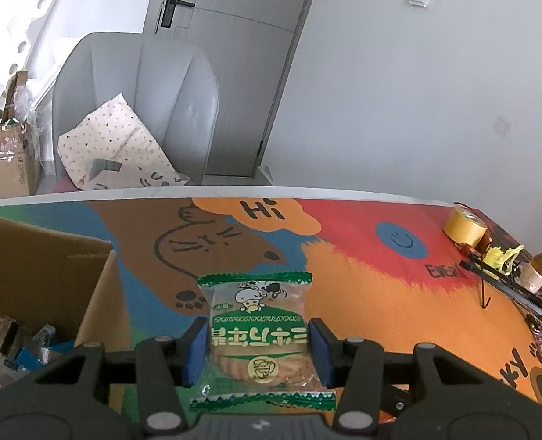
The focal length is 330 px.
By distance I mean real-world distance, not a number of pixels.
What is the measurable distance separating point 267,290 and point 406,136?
1.153m

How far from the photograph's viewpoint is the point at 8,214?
0.889ft

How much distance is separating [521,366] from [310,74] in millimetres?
1660

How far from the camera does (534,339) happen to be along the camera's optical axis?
13.99 inches

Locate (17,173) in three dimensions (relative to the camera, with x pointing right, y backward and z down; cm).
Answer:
(-118.0, -118.3, -24.6)

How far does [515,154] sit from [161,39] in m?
1.082

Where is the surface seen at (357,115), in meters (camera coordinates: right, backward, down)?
(0.379, -1.346, -0.462)

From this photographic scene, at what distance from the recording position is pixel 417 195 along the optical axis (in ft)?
3.579

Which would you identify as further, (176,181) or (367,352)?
(176,181)

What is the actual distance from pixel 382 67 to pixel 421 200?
2.645ft

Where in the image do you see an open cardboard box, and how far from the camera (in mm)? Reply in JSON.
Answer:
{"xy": [22, 257], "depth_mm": 141}

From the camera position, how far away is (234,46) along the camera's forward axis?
162.5 cm

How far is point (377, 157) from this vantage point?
1.260 metres

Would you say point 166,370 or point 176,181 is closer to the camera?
point 166,370

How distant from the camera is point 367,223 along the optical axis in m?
0.484

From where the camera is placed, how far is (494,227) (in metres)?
0.731

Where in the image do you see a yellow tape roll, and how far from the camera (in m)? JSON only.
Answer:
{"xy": [464, 226], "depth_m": 0.519}

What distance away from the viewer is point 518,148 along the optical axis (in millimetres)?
736

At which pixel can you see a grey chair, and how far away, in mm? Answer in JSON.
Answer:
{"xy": [141, 103], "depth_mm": 844}

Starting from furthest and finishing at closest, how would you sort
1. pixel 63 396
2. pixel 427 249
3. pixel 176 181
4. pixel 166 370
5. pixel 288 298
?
pixel 176 181, pixel 427 249, pixel 288 298, pixel 166 370, pixel 63 396
